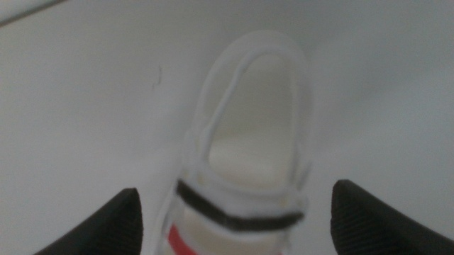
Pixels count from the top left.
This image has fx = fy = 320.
How much reach is still needed along the approach axis to get level with the shoe at 247,156? A rough figure will do.
1 inch.
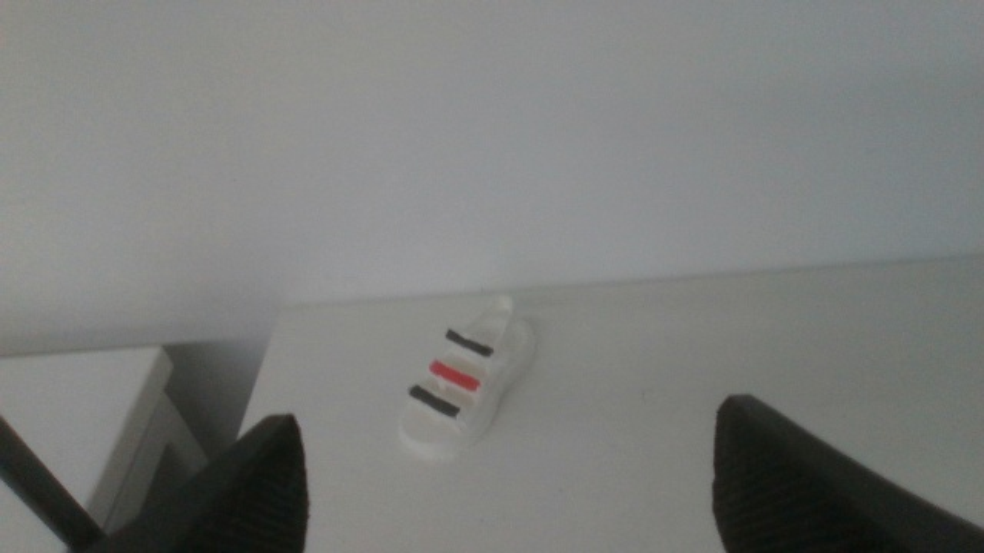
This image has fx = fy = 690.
How much reach is still needed along the approach axis to get level with the shoe at 466,381? A rough figure will do.
12 inches.
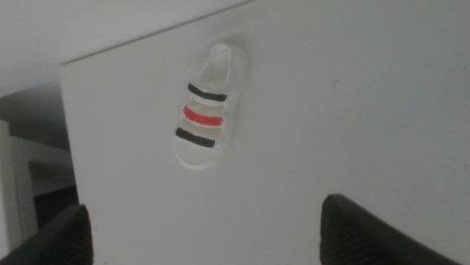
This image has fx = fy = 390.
How much reach is still needed along the approach axis to get level with the shoe at 205,116? A rough figure will do.
10 inches.
